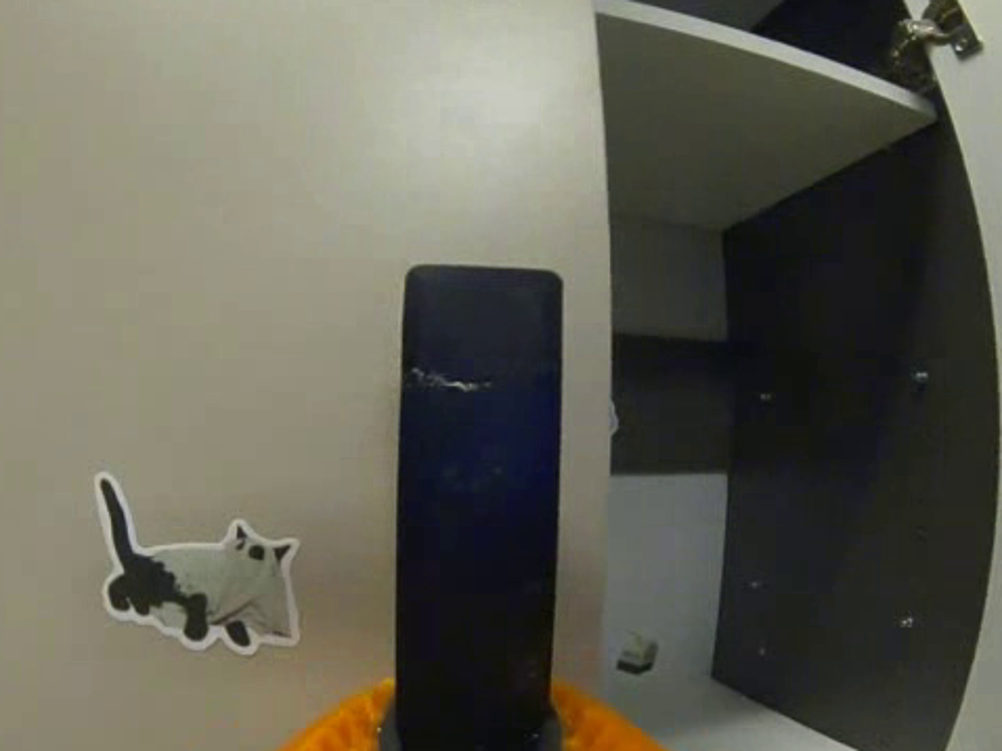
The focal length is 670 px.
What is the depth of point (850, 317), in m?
0.381
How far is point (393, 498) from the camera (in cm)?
16.0
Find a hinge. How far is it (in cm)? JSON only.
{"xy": [931, 24], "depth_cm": 25.1}
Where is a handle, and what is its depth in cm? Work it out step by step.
Position in the image: (474, 502)
Edge pixels: (398, 565), (557, 568)
Span in pixels = √((557 − 398)² + (568 − 565)²) = 159 px
Actual span ≈ 3.2 cm
Depth = focal length × actual span / span in pixels = 670 × 3.2 / 159 = 13.5 cm
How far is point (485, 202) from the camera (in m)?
0.179
